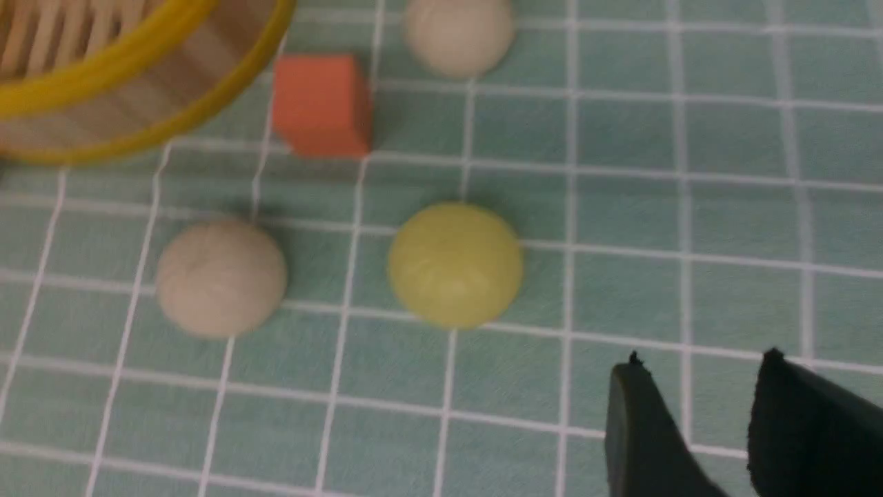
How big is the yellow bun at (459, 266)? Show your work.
Physical size ≈ 5.5 cm
Edges: (392, 244), (521, 287)
Apparent size = √((521 - 392)² + (287 - 244)²) = 136 px
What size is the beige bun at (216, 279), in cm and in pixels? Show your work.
Physical size ≈ 5.3 cm
Edges: (162, 309), (278, 246)
Apparent size = √((278 - 162)² + (309 - 246)²) = 132 px
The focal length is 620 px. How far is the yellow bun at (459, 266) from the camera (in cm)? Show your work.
Distance from the camera = focal length × physical size / apparent size = 620 × 5.5 / 136 = 25.1 cm
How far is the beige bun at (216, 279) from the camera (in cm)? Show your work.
Distance from the camera = focal length × physical size / apparent size = 620 × 5.3 / 132 = 24.9 cm
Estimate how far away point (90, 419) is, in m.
0.280
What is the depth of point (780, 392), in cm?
9.8
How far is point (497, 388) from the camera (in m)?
0.266
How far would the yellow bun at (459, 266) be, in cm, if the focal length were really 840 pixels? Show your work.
Distance from the camera = focal length × physical size / apparent size = 840 × 5.5 / 136 = 34.0 cm
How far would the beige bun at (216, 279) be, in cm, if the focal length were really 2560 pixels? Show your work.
Distance from the camera = focal length × physical size / apparent size = 2560 × 5.3 / 132 = 102.8 cm
